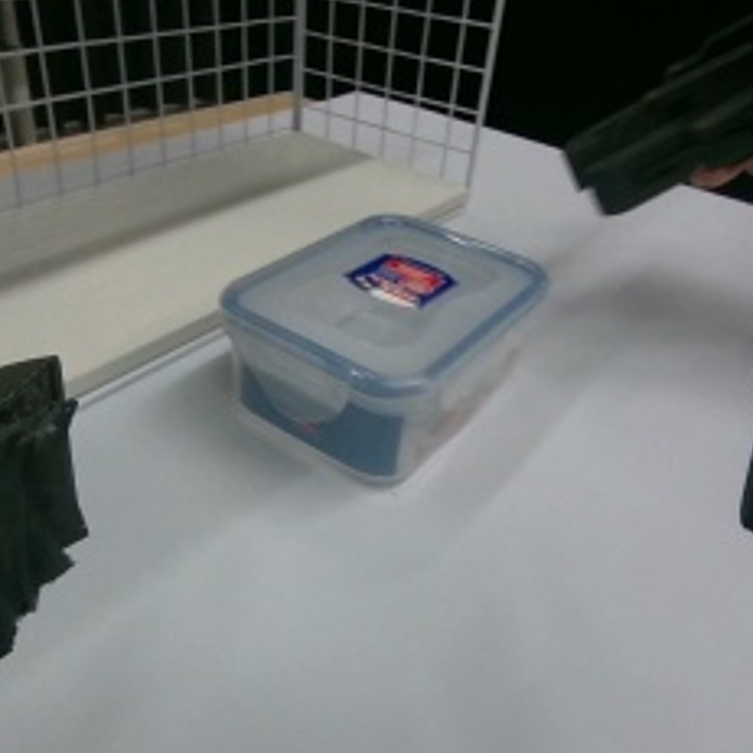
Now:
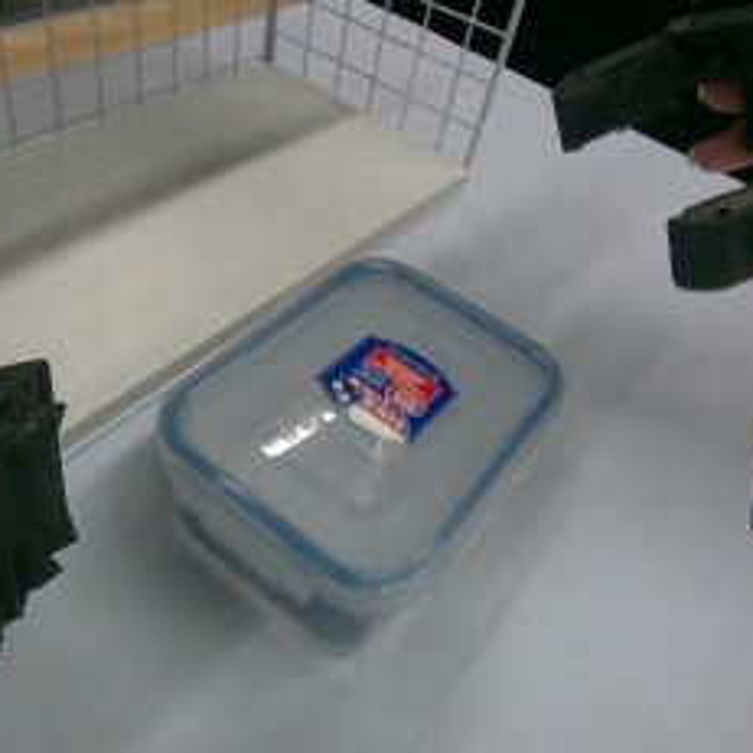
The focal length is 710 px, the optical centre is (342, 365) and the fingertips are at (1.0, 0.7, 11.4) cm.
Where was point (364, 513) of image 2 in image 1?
[386, 344]
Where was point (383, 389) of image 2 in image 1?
[397, 280]
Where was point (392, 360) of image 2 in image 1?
[404, 266]
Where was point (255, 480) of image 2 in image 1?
[299, 327]
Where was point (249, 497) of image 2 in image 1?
[293, 336]
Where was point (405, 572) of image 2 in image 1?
[422, 375]
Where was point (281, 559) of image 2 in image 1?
[320, 374]
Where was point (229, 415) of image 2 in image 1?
[278, 296]
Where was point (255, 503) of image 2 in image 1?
[299, 338]
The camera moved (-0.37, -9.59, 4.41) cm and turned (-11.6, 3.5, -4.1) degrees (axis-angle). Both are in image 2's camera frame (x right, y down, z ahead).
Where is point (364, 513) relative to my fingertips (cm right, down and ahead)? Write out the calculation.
Match in image 1: (386, 344)
Lens distortion: small
Corrected for the turn = (386, 344) rotated by (11.6, -3.5, 4.1) degrees = (350, 199)
Disparity in y = 199 - 513 = -314 px
Pixels from centre = 199 - 365 = -166 px
Depth = (focal length * move down - pixels from centre * move ahead) / disparity = (710 * (-9.59) - (-166) * 4.41) / (-314) = (-6808.9 - (-732.06)) / (-314) = -6076.84 / (-314) = 19.4 cm
Right of the camera = (x - centre x) * depth / focal length = (364 - 342) * 19.4 / 710 = 0.6 cm
Down from the camera = (y - centre y) * depth / focal length = (513 - 365) * 19.4 / 710 = 4.0 cm
From the fingertips = (right, down, depth) - fingertips = (0.6, 4.0, 19.4) - (1.0, 0.7, 11.4) = (-0.4, 3.3, 8.0) cm
Between the fingers? no
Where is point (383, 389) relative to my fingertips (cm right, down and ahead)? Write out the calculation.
Match in image 1: (397, 280)
Lens distortion: small
Corrected for the turn = (397, 280) rotated by (11.6, -3.5, 4.1) degrees = (366, 132)
Disparity in y = 132 - 389 = -257 px
Pixels from centre = 132 - 365 = -233 px
Depth = (focal length * move down - pixels from centre * move ahead) / disparity = (710 * (-9.59) - (-233) * 4.41) / (-257) = (-6808.9 - (-1027.53)) / (-257) = -5781.37 / (-257) = 22.5 cm
Right of the camera = (x - centre x) * depth / focal length = (383 - 342) * 22.5 / 710 = 1.3 cm
Down from the camera = (y - centre y) * depth / focal length = (389 - 365) * 22.5 / 710 = 0.8 cm
From the fingertips = (right, down, depth) - fingertips = (1.3, 0.8, 22.5) - (1.0, 0.7, 11.4) = (0.3, 0.1, 11.1) cm
Between the fingers? no
